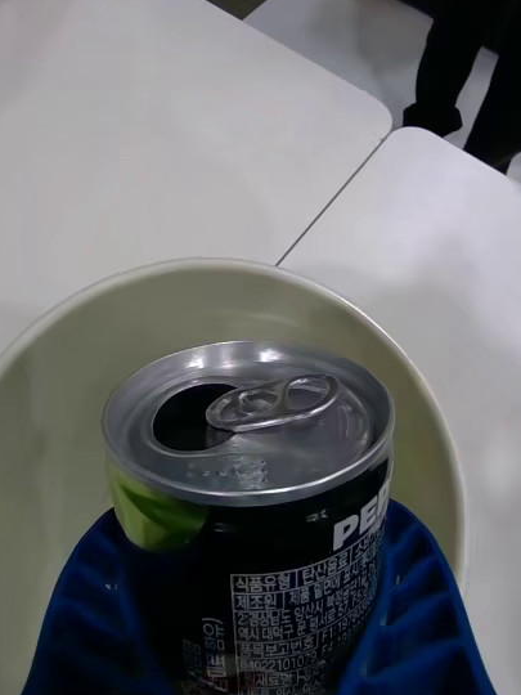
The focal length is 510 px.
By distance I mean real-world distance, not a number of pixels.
Straight-line distance, the point at <34, 561> to the point at <22, 470>: 4.6 cm.
Straight-line distance, the point at <479, 465> to the point at <35, 434>: 36.8 cm.
Straight-line distance, the point at <345, 12> to the point at <59, 254>: 190.1 cm.
In the comparison between the point at <22, 470> and the point at <345, 12>, the closer to the camera is the point at <22, 470>.
From the camera's viewpoint, the closer of the point at <59, 254> and the point at <35, 434> is the point at <35, 434>.
Measured from the camera, the point at <232, 292> is 24.9 cm away.
The point at <34, 561> and the point at <479, 465> differ in depth, and the closer of them is the point at <34, 561>.
